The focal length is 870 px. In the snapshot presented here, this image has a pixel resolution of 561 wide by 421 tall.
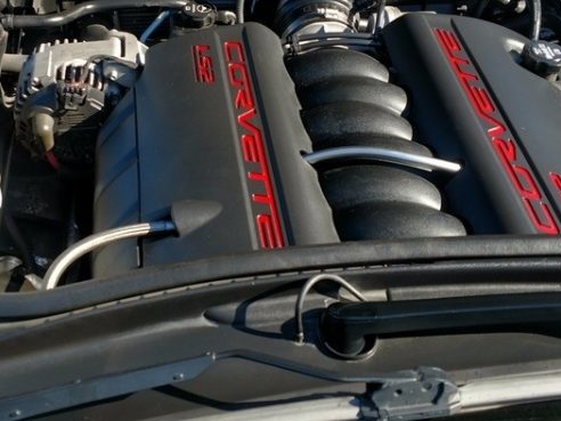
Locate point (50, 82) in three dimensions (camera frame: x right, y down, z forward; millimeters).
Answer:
(-457, -253, 1687)

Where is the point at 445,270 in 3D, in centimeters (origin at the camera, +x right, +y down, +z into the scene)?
(21, 8, 113)

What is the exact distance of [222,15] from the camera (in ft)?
6.55

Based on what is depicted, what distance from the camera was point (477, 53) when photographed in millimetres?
1714

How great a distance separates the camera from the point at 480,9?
2.20m

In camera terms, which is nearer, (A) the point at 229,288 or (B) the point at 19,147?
(A) the point at 229,288

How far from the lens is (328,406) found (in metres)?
1.04

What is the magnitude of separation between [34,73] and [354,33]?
0.69 meters

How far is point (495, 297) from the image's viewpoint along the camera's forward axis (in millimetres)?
1115

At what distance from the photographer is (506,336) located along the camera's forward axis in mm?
1169

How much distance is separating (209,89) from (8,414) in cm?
77

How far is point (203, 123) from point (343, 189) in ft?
0.88

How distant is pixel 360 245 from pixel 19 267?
59 cm

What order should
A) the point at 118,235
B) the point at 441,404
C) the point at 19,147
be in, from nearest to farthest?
the point at 441,404
the point at 118,235
the point at 19,147

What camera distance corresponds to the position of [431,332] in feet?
3.80

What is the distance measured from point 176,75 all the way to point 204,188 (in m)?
0.36

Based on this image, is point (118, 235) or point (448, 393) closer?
point (448, 393)

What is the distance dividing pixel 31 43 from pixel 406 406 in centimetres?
143

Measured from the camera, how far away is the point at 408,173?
4.86 ft

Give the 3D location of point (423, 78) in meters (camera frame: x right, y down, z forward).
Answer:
(0.28, -0.26, 1.68)

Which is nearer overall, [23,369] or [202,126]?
[23,369]

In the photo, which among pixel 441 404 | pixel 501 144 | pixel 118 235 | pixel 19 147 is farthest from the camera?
pixel 19 147

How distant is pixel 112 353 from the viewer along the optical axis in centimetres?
108
